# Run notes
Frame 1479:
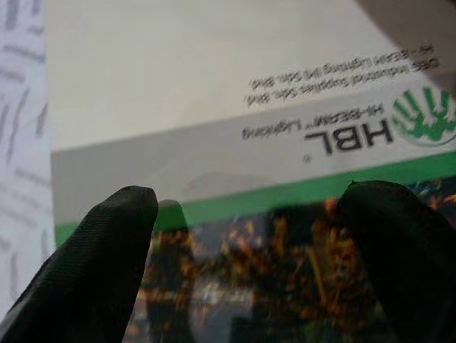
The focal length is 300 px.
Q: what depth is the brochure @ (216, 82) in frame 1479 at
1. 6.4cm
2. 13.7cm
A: 2
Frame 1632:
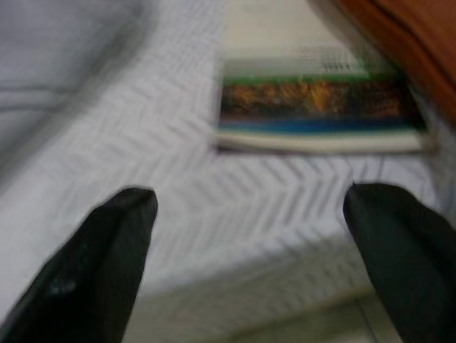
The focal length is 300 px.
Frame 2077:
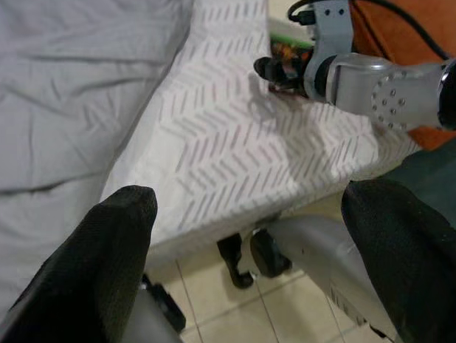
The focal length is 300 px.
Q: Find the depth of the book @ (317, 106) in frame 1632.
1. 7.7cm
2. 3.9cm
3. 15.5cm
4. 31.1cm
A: 4
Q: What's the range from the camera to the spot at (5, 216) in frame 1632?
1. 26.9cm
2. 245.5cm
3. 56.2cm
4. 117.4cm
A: 1
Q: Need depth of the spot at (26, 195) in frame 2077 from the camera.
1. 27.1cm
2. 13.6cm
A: 1
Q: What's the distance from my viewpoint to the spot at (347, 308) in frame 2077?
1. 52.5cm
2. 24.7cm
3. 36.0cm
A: 3
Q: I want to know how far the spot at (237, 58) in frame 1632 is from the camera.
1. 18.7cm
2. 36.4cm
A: 2
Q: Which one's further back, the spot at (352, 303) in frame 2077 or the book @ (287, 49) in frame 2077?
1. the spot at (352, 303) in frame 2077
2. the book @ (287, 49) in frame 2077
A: 2
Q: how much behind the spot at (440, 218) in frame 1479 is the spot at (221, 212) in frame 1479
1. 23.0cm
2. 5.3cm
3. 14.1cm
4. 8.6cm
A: 2
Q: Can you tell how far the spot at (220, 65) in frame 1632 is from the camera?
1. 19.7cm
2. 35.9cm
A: 2
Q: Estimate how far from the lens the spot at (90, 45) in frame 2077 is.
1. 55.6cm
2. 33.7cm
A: 2
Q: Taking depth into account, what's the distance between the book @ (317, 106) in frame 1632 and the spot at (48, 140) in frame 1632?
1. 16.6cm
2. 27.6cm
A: 2
